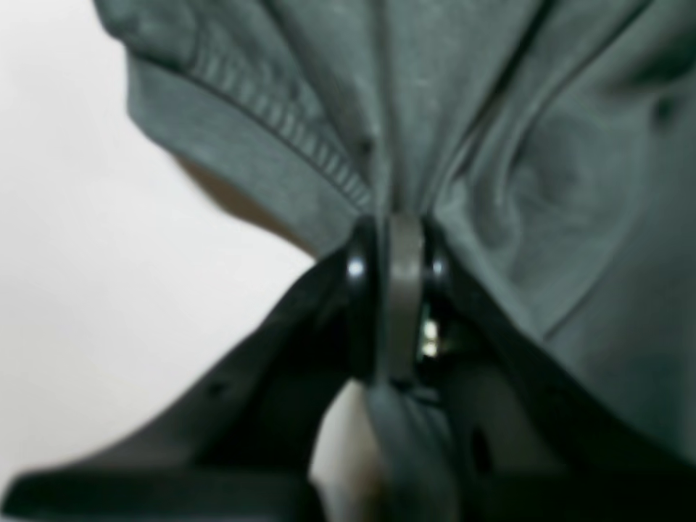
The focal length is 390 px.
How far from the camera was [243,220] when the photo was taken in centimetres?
13.1

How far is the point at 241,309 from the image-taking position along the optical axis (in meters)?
0.135

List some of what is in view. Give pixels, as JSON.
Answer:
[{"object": "t-shirt", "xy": [605, 217]}]

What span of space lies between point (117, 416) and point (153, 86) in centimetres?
11.2

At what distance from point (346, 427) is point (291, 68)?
11.7 centimetres

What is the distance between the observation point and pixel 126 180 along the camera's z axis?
0.441ft

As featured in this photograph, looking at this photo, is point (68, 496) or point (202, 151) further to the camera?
point (202, 151)

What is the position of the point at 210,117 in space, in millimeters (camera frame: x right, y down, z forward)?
(-39, -42, 119)

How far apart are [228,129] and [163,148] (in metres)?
0.020

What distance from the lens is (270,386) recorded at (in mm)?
65

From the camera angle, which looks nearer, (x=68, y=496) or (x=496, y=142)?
(x=68, y=496)

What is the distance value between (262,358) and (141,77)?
94 mm

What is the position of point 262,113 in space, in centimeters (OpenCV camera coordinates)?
(-2.4, -4.3, 11.7)

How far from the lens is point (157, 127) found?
0.119m

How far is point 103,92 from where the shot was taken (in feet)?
0.432

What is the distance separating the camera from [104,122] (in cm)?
13.3

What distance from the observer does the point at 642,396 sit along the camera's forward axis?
135 mm
